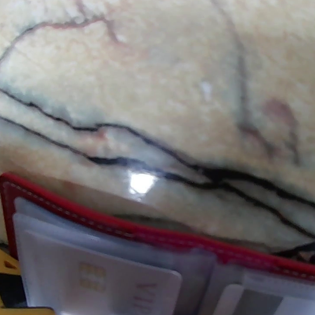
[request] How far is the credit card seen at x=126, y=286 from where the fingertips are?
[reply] Approximately 0.5 inches
